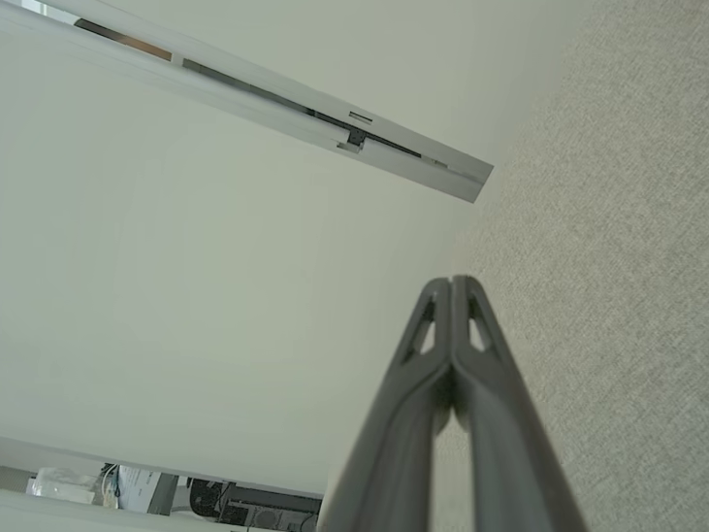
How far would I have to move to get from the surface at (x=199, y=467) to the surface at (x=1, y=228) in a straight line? 71.5 cm
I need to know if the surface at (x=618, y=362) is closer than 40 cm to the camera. yes
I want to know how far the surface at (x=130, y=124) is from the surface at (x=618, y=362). 77.2 cm
